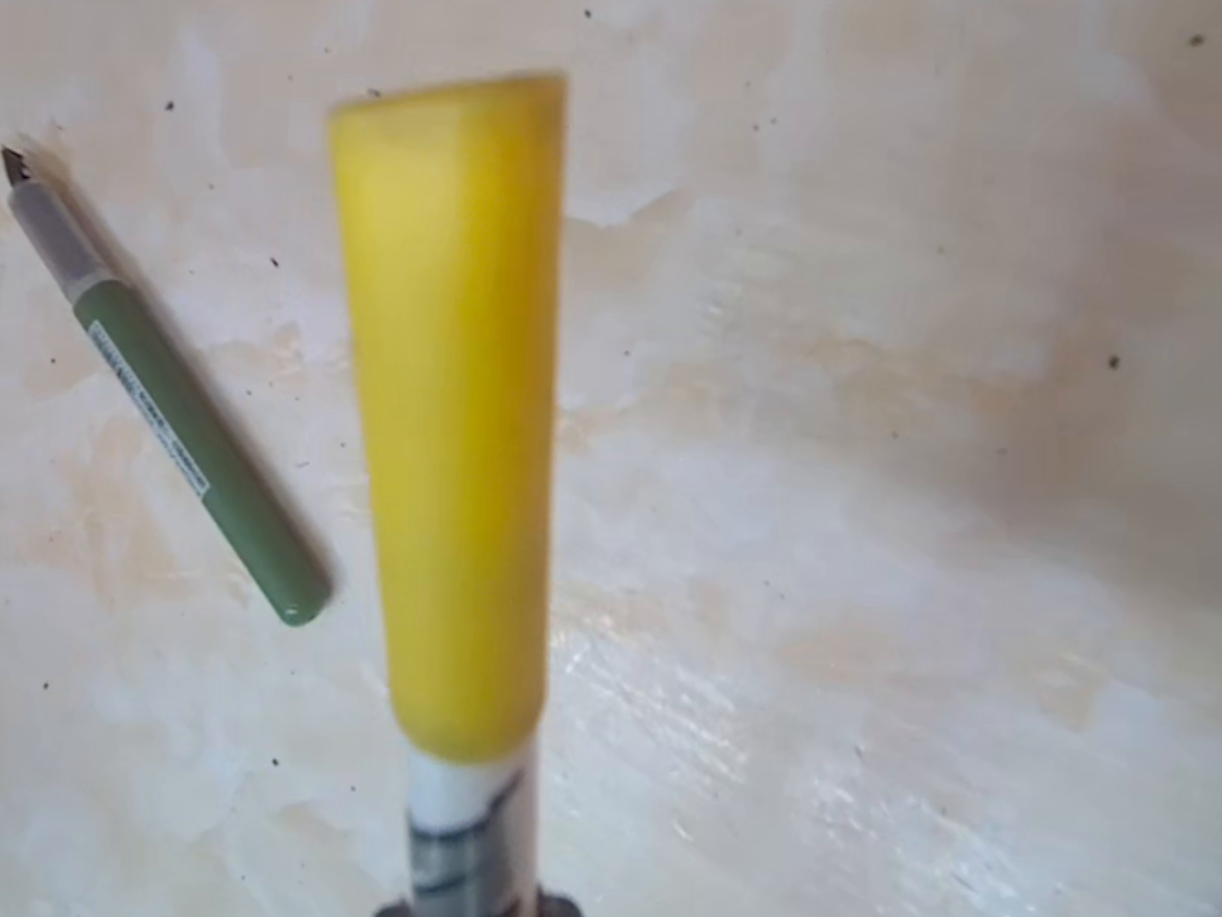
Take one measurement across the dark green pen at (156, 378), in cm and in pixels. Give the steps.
Real size ~ 12.3 cm
Opposite edges: (2, 151), (316, 613)
Apparent size = sqrt((316 - 2)**2 + (613 - 151)**2) = 559 px
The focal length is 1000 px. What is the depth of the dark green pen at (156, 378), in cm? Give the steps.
Depth = focal length * real size / apparent size = 1000 * 12.3 / 559 = 22.0 cm
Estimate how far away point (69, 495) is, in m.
0.24
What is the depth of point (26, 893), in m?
0.27
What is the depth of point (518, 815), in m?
0.07
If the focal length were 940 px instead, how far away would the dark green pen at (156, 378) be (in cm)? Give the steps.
Depth = focal length * real size / apparent size = 940 * 12.3 / 559 = 20.7 cm
